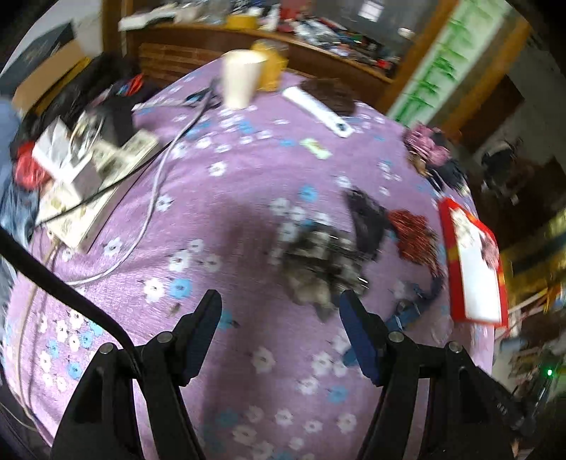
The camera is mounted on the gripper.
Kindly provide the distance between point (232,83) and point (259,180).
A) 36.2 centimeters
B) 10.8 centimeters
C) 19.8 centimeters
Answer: C) 19.8 centimeters
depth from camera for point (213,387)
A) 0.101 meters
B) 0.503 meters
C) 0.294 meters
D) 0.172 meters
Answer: D) 0.172 meters
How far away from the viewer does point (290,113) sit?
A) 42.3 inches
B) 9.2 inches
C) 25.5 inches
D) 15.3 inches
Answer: D) 15.3 inches
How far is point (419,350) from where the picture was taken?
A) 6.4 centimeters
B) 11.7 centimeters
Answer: A) 6.4 centimeters
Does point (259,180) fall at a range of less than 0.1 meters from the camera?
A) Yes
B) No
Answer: B) No
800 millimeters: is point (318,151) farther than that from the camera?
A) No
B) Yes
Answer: A) No
